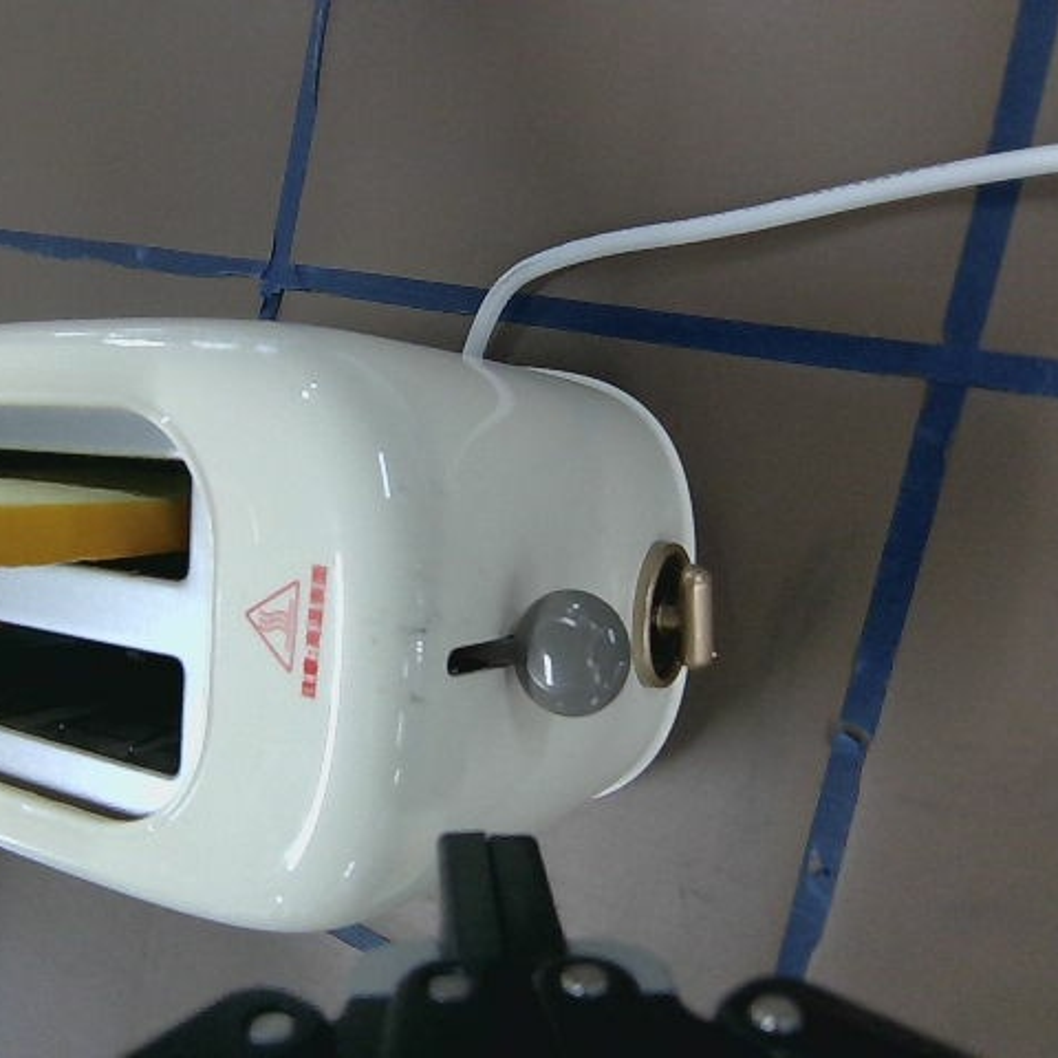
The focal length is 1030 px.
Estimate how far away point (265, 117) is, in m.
0.406
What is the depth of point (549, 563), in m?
0.221
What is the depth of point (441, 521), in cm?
19.3
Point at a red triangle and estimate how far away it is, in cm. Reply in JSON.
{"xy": [281, 620], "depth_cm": 19.4}
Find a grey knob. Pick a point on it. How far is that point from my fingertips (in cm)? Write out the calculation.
Where the fingertips would meet: at (487, 898), depth: about 16.0 cm
Grey knob: at (580, 655), depth: about 19.2 cm
Forward = object depth - fingertip depth = 19.2 - 16.0 = 3.2 cm
Right of the fingertips: about 2.0 cm
Down from the fingertips: about -3.4 cm
Straight-line distance = sqrt(forward^2 + right^2 + down^2) = sqrt(3.2^2 + 2.0^2 + (-3.4)^2) = 5.1 cm
